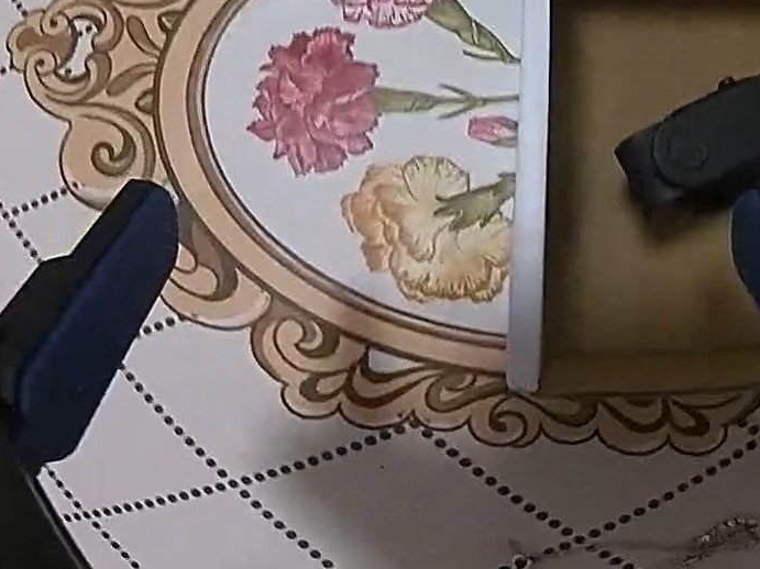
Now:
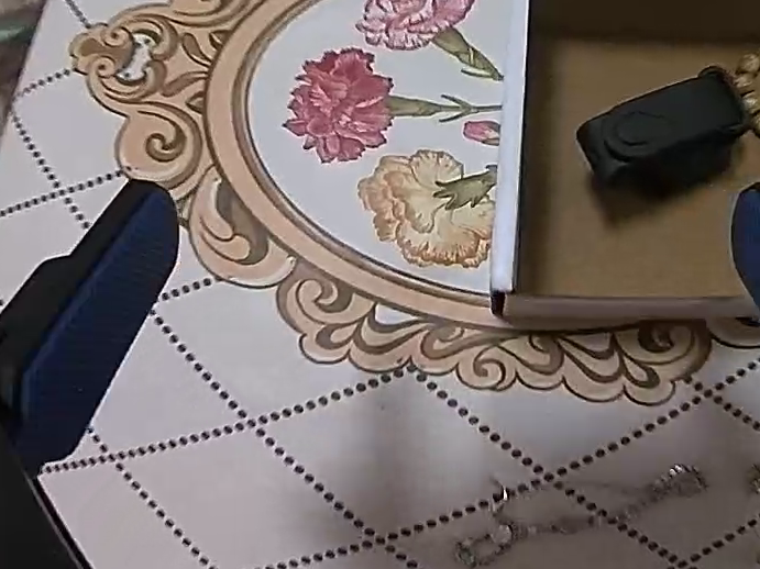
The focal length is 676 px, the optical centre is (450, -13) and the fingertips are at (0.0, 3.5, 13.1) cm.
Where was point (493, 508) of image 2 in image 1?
out of view
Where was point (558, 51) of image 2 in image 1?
[584, 25]
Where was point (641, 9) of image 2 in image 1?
out of view
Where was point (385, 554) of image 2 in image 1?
out of view
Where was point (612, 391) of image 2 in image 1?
[653, 441]
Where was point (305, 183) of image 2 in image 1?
[277, 201]
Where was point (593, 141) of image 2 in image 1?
[638, 160]
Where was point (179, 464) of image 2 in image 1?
[158, 525]
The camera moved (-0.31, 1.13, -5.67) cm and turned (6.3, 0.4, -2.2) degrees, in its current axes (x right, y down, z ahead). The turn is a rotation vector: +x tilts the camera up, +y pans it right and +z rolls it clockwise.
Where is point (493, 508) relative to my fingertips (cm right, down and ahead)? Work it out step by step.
In image 1: out of view, so can't triangulate
Depth ≈ 18.0 cm
Right of the camera ≈ 1.5 cm
Down from the camera ≈ 17.8 cm
From the fingertips = (right, down, depth) - fingertips = (1.5, 17.8, 18.0) - (0.0, 3.5, 13.1) = (1.5, 14.3, 4.9) cm
Between the fingers? no
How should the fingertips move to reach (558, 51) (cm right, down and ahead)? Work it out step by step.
In image 1: (584, 25)
Lens distortion: small
Corrected for the turn = (584, 25) rotated by (-6.3, -0.4, 2.2) degrees = (578, 105)
Disparity in y = 105 - 51 = 54 px
Pixels from centre = 105 - (-13) = 118 px
Depth = (focal length × move down - pixels from centre × move ahead) / disparity = (676 × 1.13 - 118 × (-5.67)) / 54 = (763.88 - (-669.06)) / 54 = 1432.94 / 54 = 26.5 cm
Right of the camera = (x - centre x) × depth / focal length = (558 - 450) × 26.5 / 676 = 4.2 cm
Down from the camera = (y - centre y) × depth / focal length = (51 - (-13)) × 26.5 / 676 = 2.5 cm
From the fingertips = (right, down, depth) - fingertips = (4.2, 2.5, 26.5) - (0.0, 3.5, 13.1) = (4.2, -1.0, 13.4) cm
Between the fingers? no
